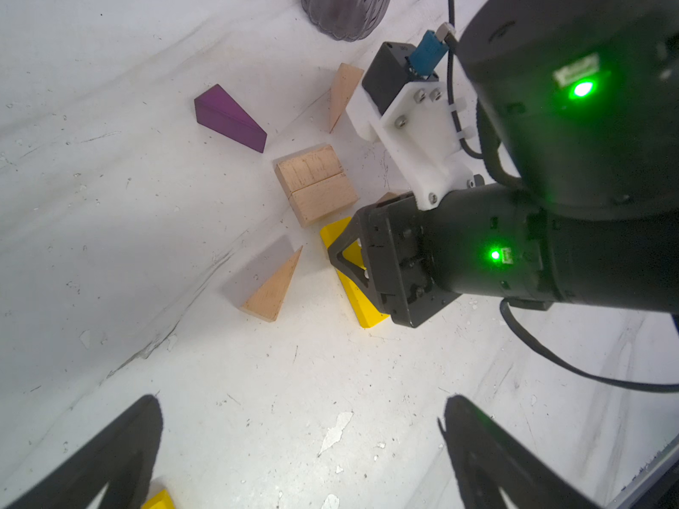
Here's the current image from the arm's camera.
the rectangular block at column 328, row 196 overall length:
60 mm
object width the rectangular block at column 328, row 196:
30 mm
